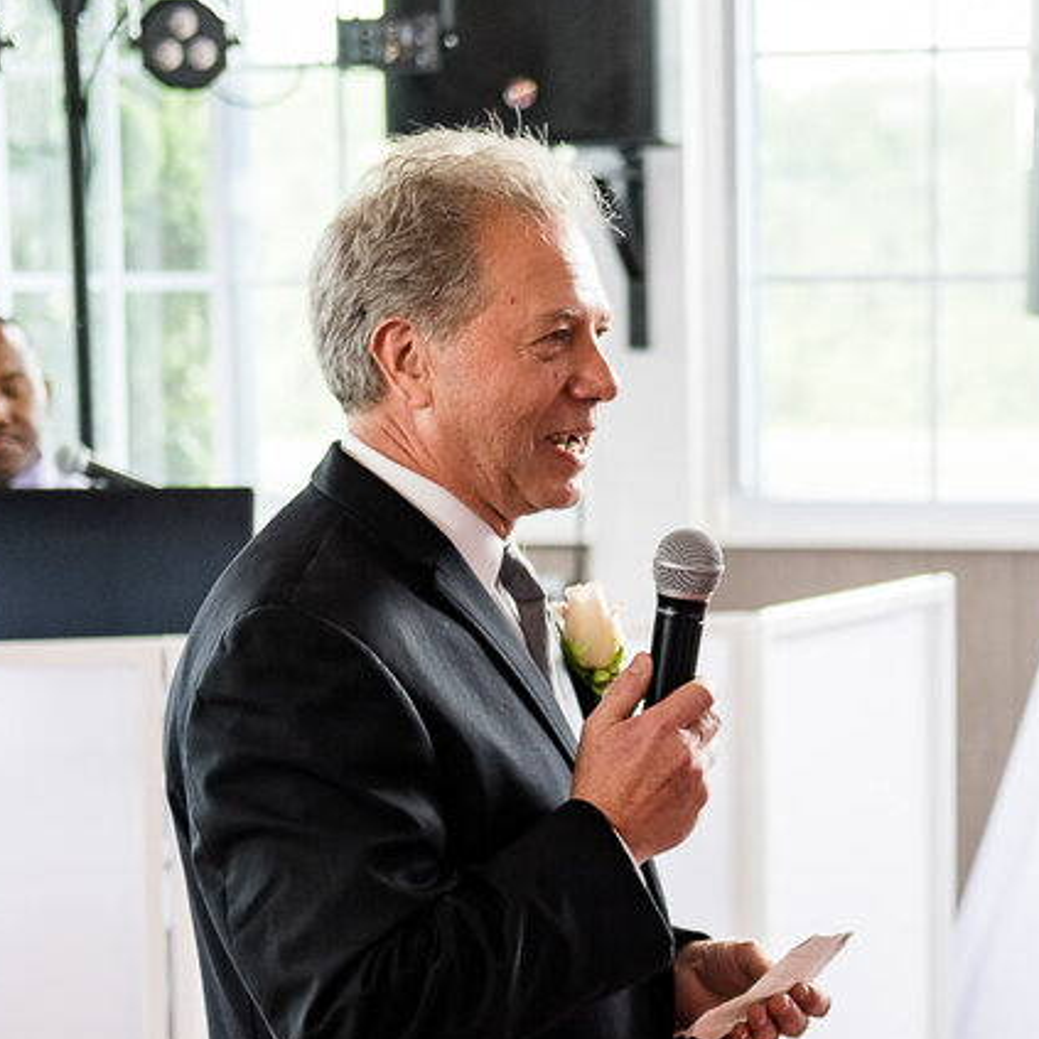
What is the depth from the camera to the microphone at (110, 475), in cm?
417.4
